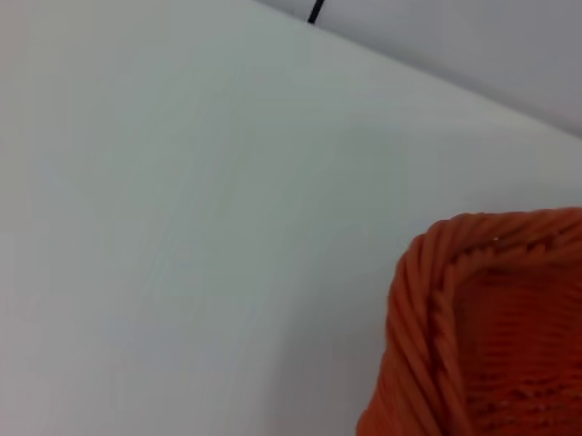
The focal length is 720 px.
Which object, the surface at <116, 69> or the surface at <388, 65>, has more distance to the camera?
The surface at <388, 65>.
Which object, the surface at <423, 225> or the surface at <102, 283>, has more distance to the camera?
The surface at <423, 225>.
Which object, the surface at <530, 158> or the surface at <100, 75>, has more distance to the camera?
The surface at <530, 158>.
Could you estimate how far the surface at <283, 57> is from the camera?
15 in.
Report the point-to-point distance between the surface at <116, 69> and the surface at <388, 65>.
6 in.
